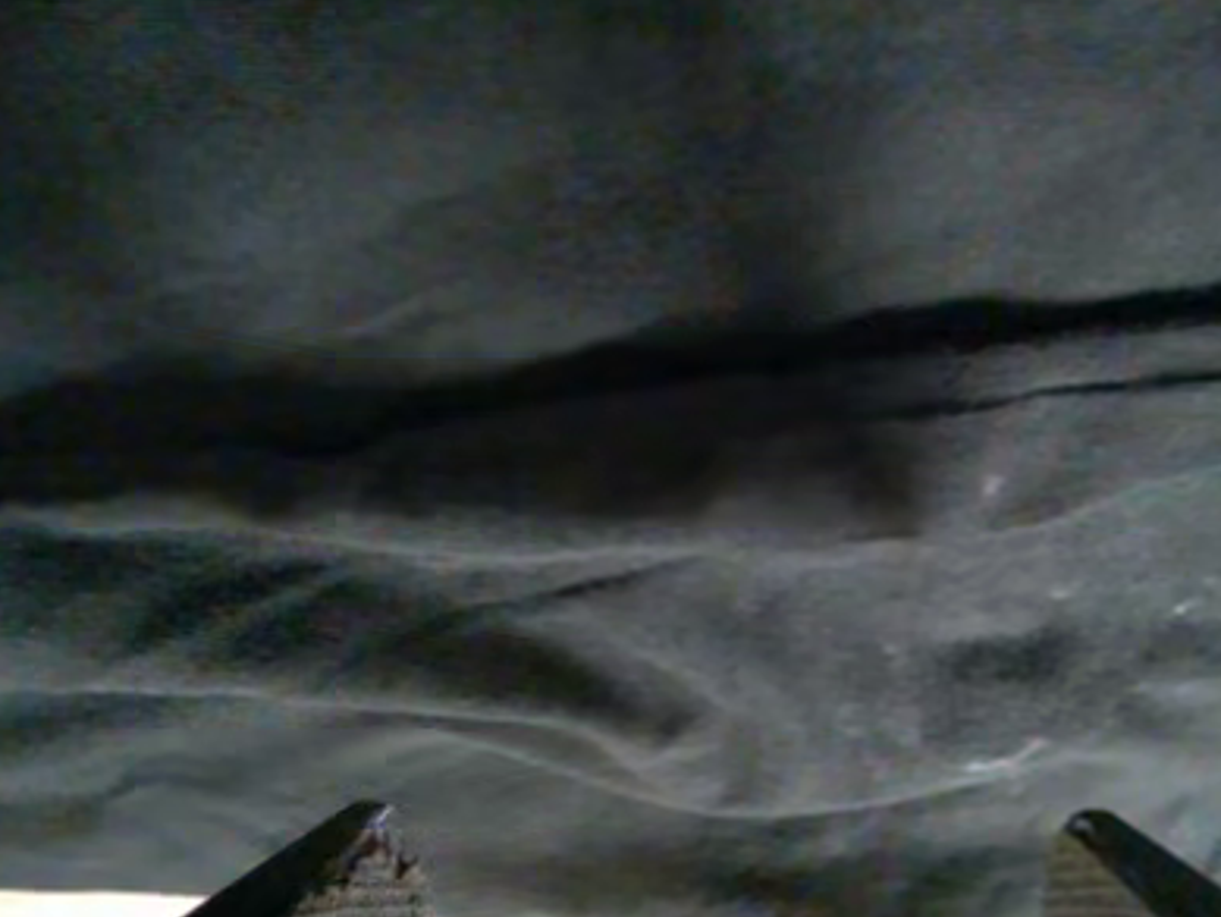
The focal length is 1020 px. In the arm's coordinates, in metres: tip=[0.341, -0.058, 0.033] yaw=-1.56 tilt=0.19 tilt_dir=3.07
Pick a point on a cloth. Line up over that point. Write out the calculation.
Cloth: pixel (754, 409)
Spot straight below the gripper: (735, 566)
Offset right in the image ~ 0.002 m
Offset up in the image ~ 0.024 m
Image right, in the arm's axes = (cos(yaw), sin(yaw)) = (cos(-1.56), sin(-1.56)) = (0.011, -1.000)
Image up, in the arm's axes = (-sin(yaw), cos(yaw)) = (1.000, 0.011)
Move = offset right * image right + offset up * image up = 0.002 * (0.011, -1.000) + 0.024 * (1.000, 0.011) = (0.024, -0.002) m
Target = tip + move = (0.341, -0.058) + (0.024, -0.002) = (0.365, -0.060) m
Length of the move = sqrt(0.024**2 + (-0.002)**2) = 0.024 m
Lined up already (within 0.02 m)? 0.024 >= 0.02, so no
